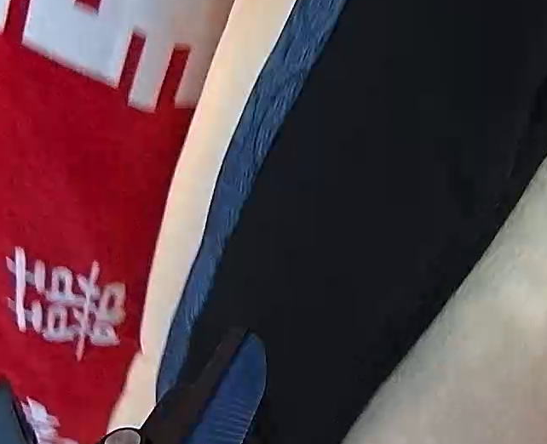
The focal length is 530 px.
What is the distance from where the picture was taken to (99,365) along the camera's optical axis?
2.107ft

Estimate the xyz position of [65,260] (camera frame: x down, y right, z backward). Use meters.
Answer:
(0.040, -0.215, -0.502)

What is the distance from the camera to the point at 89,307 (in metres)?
0.555

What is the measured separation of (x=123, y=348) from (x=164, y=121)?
0.325 meters

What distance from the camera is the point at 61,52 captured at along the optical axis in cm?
36.1

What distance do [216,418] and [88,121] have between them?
357mm

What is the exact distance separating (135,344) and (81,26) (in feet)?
1.283

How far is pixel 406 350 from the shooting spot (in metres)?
0.181

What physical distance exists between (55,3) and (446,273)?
331 millimetres

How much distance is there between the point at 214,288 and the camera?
0.309 meters

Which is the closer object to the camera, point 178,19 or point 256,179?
point 256,179

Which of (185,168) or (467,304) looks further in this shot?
(185,168)

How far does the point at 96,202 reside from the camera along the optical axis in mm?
456

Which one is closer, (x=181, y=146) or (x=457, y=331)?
(x=457, y=331)

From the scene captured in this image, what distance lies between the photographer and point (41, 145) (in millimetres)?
413

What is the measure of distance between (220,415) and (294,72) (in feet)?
0.559

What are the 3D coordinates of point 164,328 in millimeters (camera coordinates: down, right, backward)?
(106, -113, -515)

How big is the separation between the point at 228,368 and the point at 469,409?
9.4cm

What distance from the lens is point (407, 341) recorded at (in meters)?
0.179

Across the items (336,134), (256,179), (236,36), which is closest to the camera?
(336,134)

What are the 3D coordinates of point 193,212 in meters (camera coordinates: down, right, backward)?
(-0.007, -0.064, -0.416)

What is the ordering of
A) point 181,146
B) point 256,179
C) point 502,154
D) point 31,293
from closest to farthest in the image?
point 502,154, point 256,179, point 181,146, point 31,293

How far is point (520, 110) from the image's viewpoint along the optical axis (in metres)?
0.129
